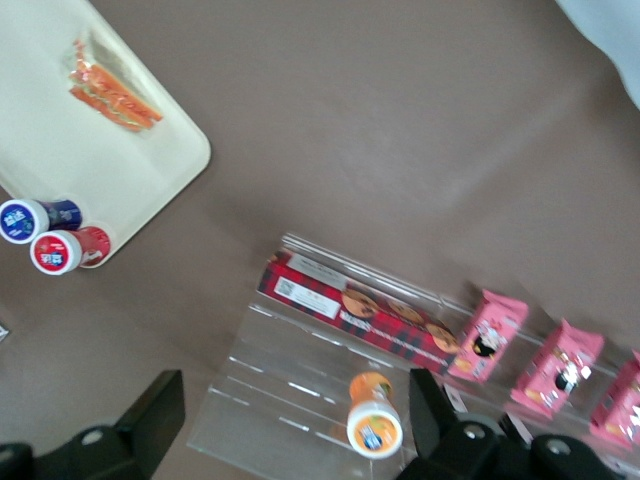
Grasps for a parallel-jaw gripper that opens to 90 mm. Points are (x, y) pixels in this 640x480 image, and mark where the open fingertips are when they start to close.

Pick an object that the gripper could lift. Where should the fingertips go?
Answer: [[65, 98], [131, 65]]

